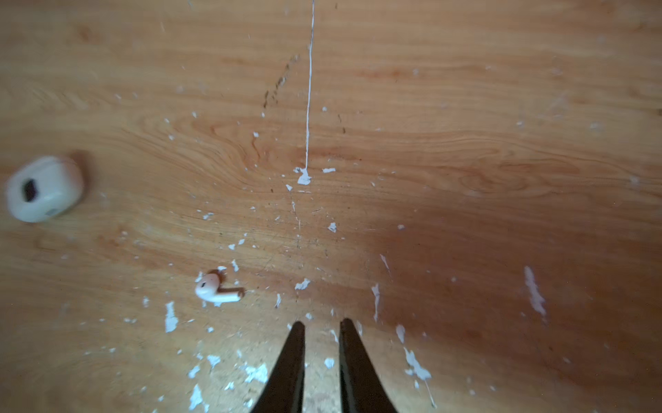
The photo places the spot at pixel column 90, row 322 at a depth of 7.1 inches.
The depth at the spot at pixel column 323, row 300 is 6.5 inches.
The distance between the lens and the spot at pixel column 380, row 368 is 6.0 inches.
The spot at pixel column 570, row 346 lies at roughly 5.7 inches from the camera.
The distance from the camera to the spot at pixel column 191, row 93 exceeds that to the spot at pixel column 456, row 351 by 2.8 inches.
